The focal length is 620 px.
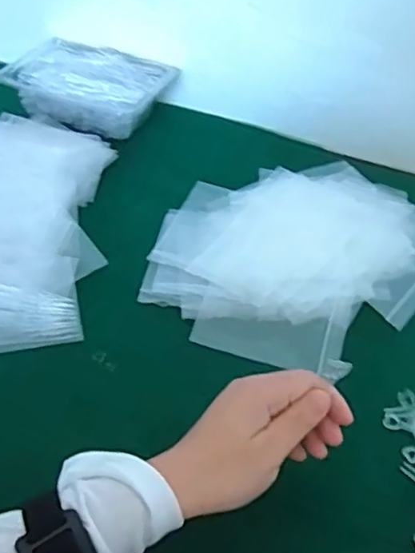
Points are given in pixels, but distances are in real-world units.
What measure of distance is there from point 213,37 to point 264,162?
0.325 meters

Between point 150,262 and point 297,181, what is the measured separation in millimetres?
184

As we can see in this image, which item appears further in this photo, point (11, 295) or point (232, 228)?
point (232, 228)

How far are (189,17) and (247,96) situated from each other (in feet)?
0.472

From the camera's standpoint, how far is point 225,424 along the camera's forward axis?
373 millimetres

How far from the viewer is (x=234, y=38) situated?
0.920 m

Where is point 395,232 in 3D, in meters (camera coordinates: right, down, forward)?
(0.175, -0.041, 0.581)

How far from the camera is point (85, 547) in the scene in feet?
1.095

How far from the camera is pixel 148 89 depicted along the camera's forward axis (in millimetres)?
693

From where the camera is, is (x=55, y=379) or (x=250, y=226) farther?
(x=250, y=226)

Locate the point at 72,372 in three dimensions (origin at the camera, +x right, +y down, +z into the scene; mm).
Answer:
(-110, 78, 501)

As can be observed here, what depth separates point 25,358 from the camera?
1.631 feet

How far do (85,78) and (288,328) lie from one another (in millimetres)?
380

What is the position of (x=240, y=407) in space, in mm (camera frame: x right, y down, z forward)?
(20, 80, 376)

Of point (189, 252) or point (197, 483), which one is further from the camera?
point (189, 252)

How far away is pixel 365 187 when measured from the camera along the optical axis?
64.4 centimetres

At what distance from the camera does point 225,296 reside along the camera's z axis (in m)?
0.529

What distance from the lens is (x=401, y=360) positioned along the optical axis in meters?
0.510

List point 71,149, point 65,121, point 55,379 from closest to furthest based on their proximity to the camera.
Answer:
point 55,379 < point 71,149 < point 65,121

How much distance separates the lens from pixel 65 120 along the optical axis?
69.2 cm

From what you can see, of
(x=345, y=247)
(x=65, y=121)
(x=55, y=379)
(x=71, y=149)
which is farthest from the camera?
(x=65, y=121)

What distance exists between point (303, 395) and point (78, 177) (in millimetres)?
340

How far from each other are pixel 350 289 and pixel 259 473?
22.0 cm
